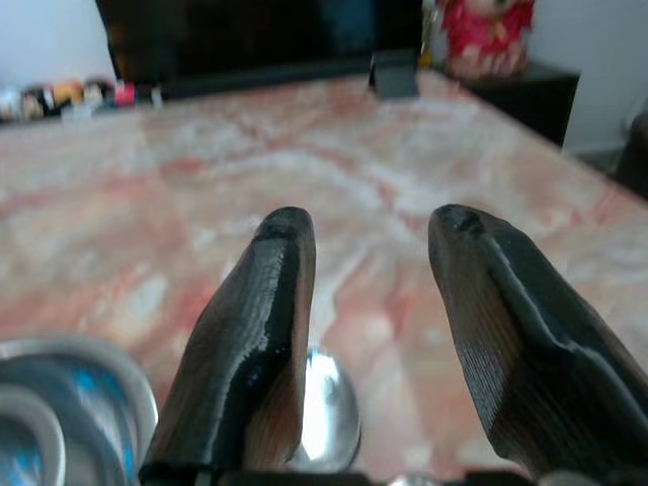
**Tell which is farther away: point column 223, row 252 or point column 393, row 84.
a: point column 393, row 84
b: point column 223, row 252**
a

**Tell which is farther away: point column 290, row 426 or point column 365, row 259.
a: point column 290, row 426
b: point column 365, row 259**
b

**Tell which is farther away: point column 107, row 422 or point column 216, row 229.
a: point column 216, row 229
b: point column 107, row 422**
a

**Please report the distance between the lens and point column 57, row 376.
a: 88 mm
b: 126 mm
c: 181 mm**
c

**how far point column 290, row 426 from point column 216, row 229
a: 699 mm
b: 334 mm
c: 1012 mm
d: 484 mm**
b

